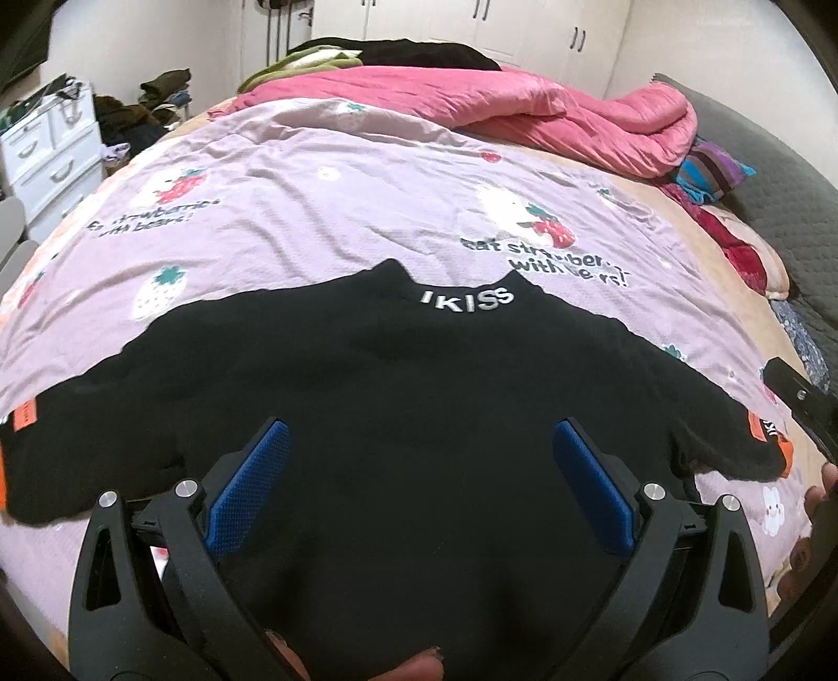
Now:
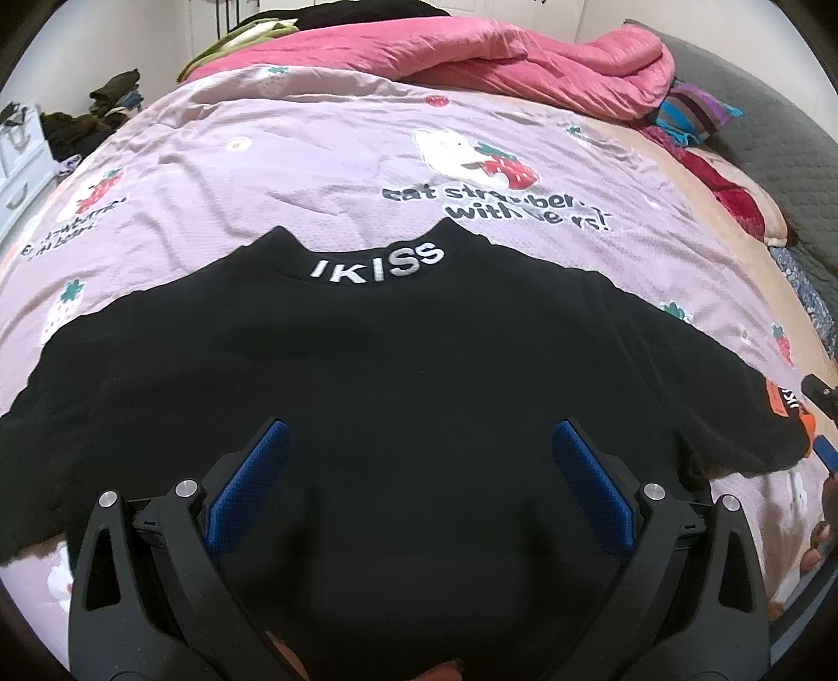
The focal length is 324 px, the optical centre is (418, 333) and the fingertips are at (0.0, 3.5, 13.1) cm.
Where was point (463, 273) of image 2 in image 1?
[525, 312]
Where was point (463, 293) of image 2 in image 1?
[527, 327]
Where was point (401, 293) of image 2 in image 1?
[484, 322]
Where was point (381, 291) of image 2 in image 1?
[470, 319]
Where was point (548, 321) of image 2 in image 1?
[582, 351]
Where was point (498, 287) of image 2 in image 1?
[550, 325]
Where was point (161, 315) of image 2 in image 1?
[298, 313]
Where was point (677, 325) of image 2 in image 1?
[674, 362]
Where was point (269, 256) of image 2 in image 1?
[388, 282]
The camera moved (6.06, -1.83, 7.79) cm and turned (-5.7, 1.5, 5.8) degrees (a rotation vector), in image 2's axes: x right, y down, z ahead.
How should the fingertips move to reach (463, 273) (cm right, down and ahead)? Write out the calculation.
In image 1: (525, 312)
Lens distortion: too large to triangulate
Depth ≈ 21.3 cm
Right of the camera = (x - centre x) · depth / focal length = (463 - 418) · 21.3 / 324 = 3.0 cm
Down from the camera = (y - centre y) · depth / focal length = (273 - 333) · 21.3 / 324 = -3.9 cm
From the fingertips = (right, down, depth) - fingertips = (3.0, -3.9, 21.3) - (0.0, 3.5, 13.1) = (3.0, -7.4, 8.2) cm
Would closing now pinch that exact spot? no
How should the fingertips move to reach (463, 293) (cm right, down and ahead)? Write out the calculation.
In image 1: (527, 327)
Lens distortion: too large to triangulate
Depth ≈ 20.2 cm
Right of the camera = (x - centre x) · depth / focal length = (463 - 418) · 20.2 / 324 = 2.8 cm
Down from the camera = (y - centre y) · depth / focal length = (293 - 333) · 20.2 / 324 = -2.5 cm
From the fingertips = (right, down, depth) - fingertips = (2.8, -2.5, 20.2) - (0.0, 3.5, 13.1) = (2.8, -6.0, 7.1) cm
Would closing now pinch that exact spot? no
